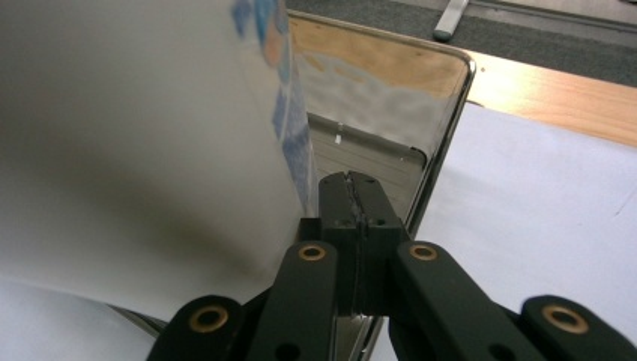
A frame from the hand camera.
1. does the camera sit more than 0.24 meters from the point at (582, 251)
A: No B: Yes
A
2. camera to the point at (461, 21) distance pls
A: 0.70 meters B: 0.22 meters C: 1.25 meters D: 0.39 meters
C
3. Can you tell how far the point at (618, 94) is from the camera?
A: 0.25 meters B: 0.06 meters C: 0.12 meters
A
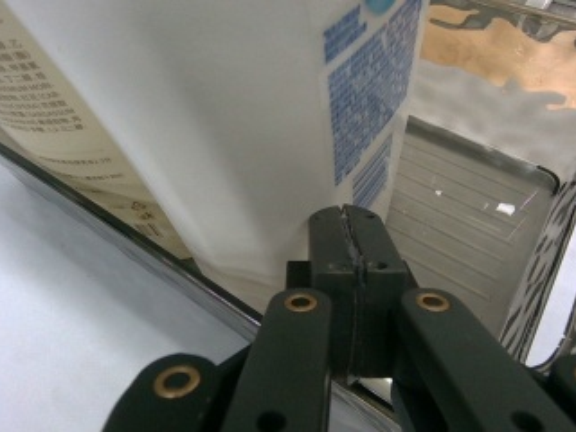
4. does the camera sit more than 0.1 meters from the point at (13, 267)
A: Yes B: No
A
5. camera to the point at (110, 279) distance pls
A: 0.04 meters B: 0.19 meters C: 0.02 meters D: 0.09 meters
B
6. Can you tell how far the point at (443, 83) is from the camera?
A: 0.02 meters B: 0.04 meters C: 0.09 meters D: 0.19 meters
D
